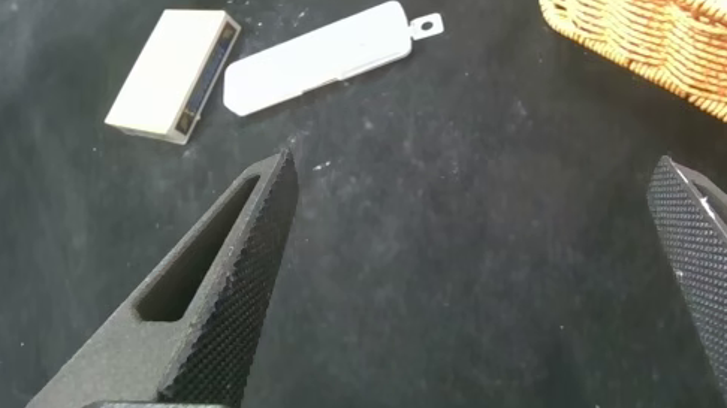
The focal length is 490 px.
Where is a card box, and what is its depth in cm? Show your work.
Position in the image: (171, 73)
Edges: (144, 135), (206, 11)
Size in pixels = sqrt((206 - 144)^2 + (135 - 11)^2) = 139 px
Actual size ≈ 9.9 cm
Depth = focal length * actual size / size in pixels = 490 * 9.9 / 139 = 34.9 cm
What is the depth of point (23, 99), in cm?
40.5
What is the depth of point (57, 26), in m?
0.433
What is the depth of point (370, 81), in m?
0.294
